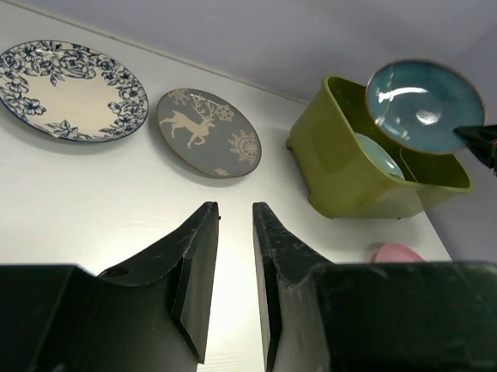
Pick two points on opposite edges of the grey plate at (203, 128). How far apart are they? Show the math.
Physical size ≈ 20.9 cm
Edge pixels: (160, 101), (257, 165)
Size in pixels = sqrt((257 - 160)^2 + (165 - 101)^2) = 116 px
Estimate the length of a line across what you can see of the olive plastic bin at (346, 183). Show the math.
Physical size ≈ 34.3 cm
Edge pixels: (300, 117), (421, 210)
Size in pixels = sqrt((421 - 300)^2 + (210 - 117)^2) = 153 px
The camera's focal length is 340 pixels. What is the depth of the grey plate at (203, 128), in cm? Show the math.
Distance from the camera = focal length * physical size / size in pixels = 340 * 20.9 / 116 = 61.3 cm
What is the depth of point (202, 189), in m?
0.546
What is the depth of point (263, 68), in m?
0.822
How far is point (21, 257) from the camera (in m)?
0.357
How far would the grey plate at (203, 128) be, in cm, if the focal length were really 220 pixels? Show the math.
Distance from the camera = focal length * physical size / size in pixels = 220 * 20.9 / 116 = 39.6 cm
